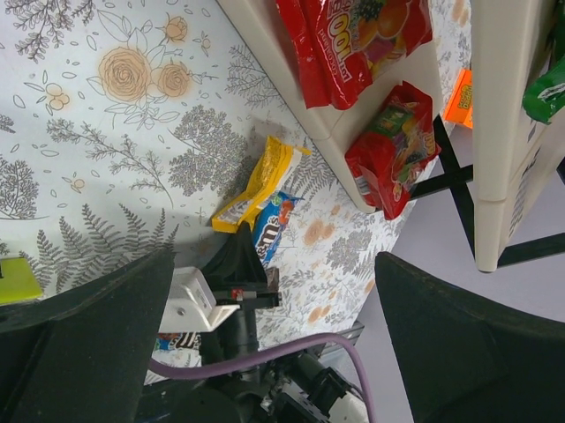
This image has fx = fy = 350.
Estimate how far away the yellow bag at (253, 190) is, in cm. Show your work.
True size ≈ 12.1 cm
Edges: (222, 231), (289, 145)
Size in pixels = sqrt((289 - 222)^2 + (231 - 145)^2) = 109 px
Depth = focal length * true size / size in pixels = 350 * 12.1 / 109 = 38.9 cm
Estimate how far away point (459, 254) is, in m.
0.797
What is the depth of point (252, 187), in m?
0.382
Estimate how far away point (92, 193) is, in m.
0.283
